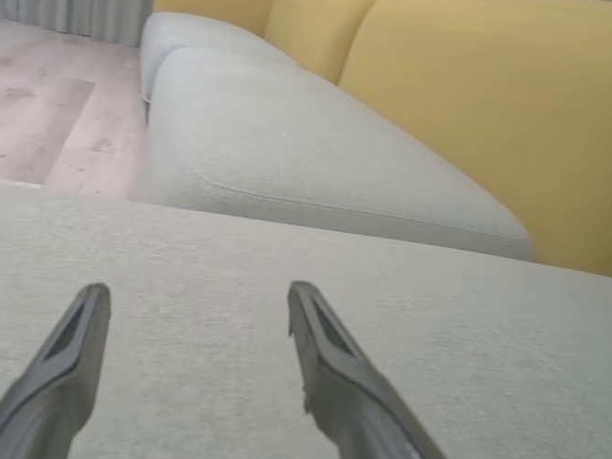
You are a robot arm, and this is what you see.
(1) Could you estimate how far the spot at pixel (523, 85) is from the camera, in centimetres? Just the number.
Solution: 91.9
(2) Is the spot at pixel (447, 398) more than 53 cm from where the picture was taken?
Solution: no
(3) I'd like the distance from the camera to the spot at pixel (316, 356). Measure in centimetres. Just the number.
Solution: 8.5
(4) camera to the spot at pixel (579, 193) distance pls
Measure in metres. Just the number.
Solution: 0.781
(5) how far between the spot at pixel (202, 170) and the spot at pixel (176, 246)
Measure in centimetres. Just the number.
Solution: 29.4
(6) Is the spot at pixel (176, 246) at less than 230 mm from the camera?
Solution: no
